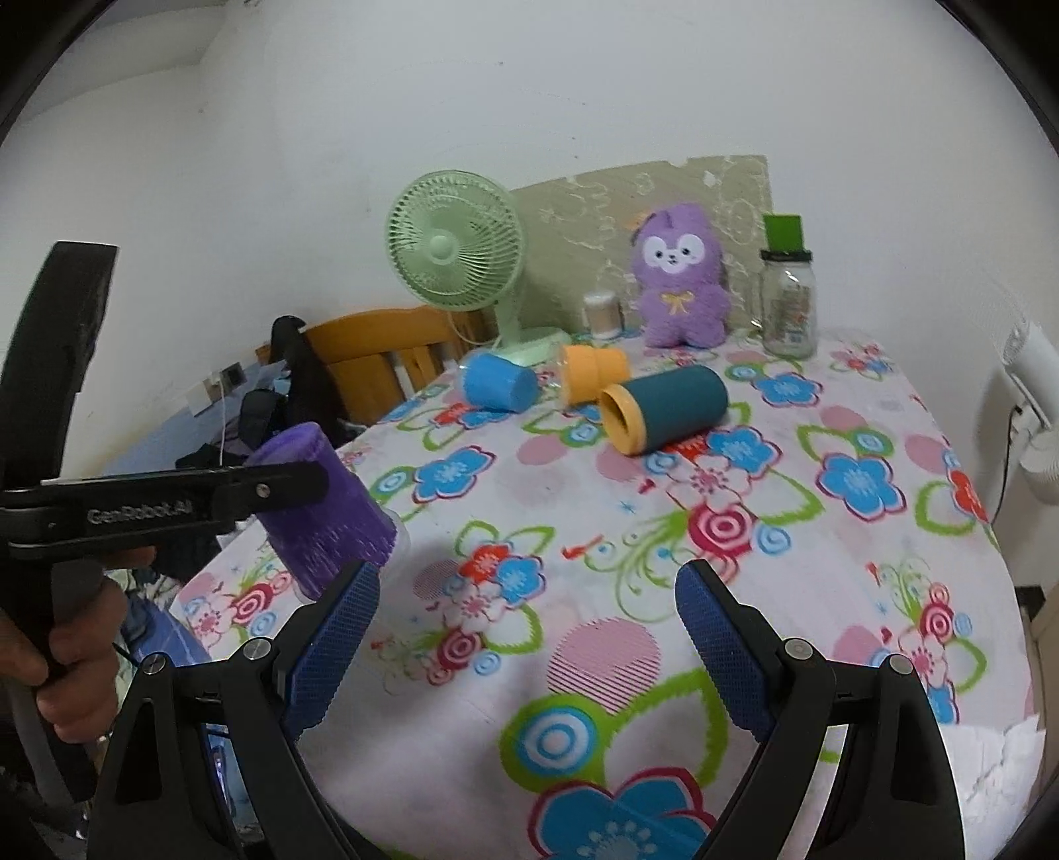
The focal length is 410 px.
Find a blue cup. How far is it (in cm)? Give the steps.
Location: (494, 384)
Edges: (463, 375), (537, 390)
Span in pixels = √((537 − 463)² + (390 − 375)²) = 76 px
Actual span ≈ 9.1 cm
Depth = focal length × actual span / span in pixels = 410 × 9.1 / 76 = 49.1 cm
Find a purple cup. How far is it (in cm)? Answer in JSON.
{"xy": [347, 526], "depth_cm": 17.7}
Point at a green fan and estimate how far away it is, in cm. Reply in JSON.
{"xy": [454, 228], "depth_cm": 48.8}
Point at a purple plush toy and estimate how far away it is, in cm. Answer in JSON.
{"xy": [686, 303], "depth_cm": 50.6}
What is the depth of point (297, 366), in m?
0.947
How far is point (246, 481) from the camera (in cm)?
12.0
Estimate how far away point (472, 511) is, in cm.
33.8
